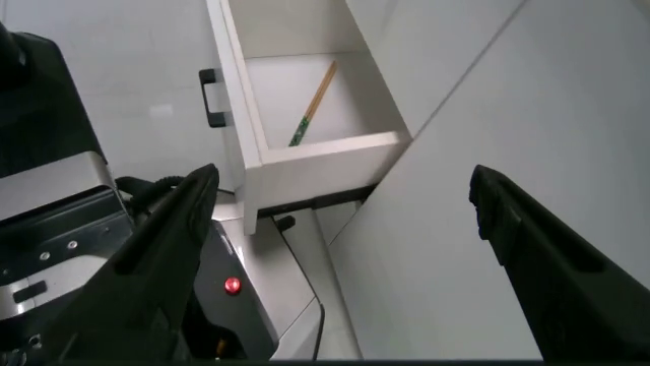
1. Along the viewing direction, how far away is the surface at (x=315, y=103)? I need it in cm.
61.4 cm
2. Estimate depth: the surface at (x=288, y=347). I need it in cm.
55.2 cm
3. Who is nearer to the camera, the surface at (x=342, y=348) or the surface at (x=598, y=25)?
the surface at (x=598, y=25)
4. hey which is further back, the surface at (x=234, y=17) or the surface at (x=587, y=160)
the surface at (x=234, y=17)
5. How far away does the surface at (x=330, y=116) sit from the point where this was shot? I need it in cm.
60.9 cm
